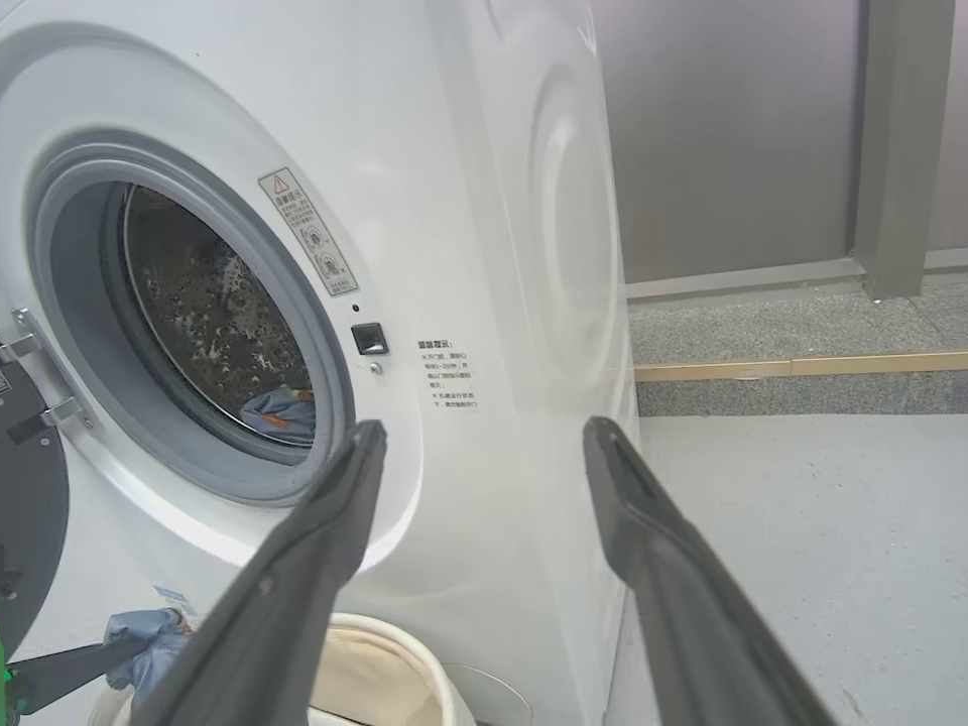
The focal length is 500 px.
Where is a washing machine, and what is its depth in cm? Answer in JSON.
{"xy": [252, 205], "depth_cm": 32.1}
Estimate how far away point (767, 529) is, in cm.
71.1
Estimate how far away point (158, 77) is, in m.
0.296
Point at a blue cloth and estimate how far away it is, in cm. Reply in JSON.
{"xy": [279, 411], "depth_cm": 55.0}
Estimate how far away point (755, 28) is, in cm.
88.4
